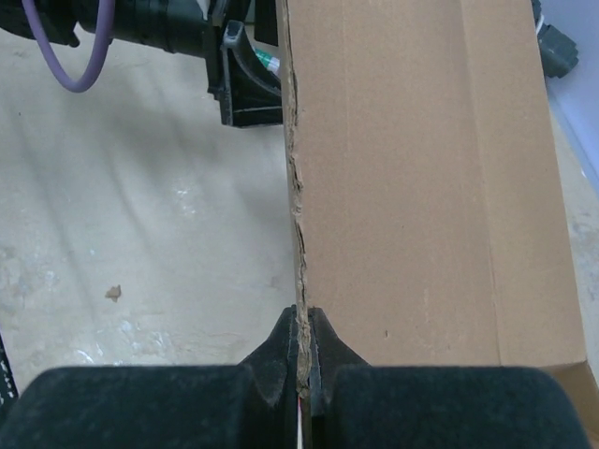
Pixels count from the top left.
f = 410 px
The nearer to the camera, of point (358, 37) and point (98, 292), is point (358, 37).
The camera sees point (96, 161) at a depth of 0.433 metres.
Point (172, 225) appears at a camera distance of 0.430 metres.
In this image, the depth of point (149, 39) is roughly 0.327 metres.
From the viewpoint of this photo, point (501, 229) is 0.214 metres away.
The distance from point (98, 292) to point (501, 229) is 0.366 metres.
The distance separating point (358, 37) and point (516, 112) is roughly 0.100 metres.
